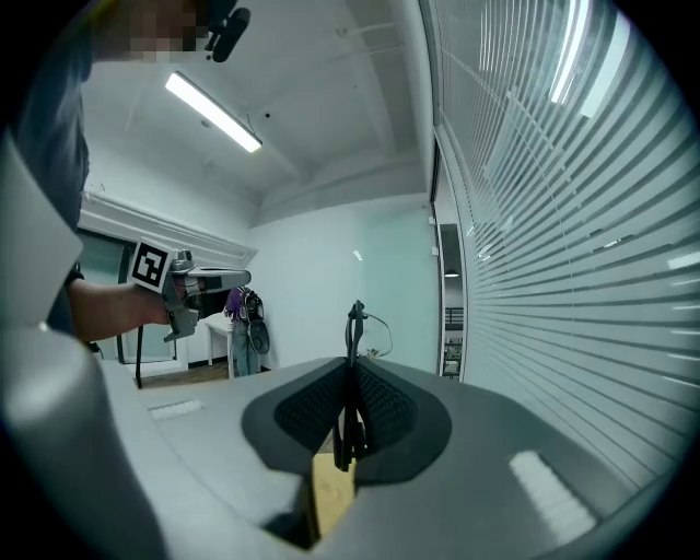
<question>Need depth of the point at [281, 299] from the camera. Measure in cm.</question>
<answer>Its depth is about 222.5 centimetres.</answer>
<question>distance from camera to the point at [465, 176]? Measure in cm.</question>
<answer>Somewhere near 58.6 centimetres.</answer>
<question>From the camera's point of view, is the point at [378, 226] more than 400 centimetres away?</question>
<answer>No</answer>
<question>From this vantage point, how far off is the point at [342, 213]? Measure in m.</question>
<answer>2.029 metres from the camera.</answer>
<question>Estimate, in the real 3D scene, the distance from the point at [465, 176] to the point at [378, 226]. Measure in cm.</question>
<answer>About 124.6 centimetres, straight-line.</answer>
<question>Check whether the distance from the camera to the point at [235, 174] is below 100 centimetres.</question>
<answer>No</answer>
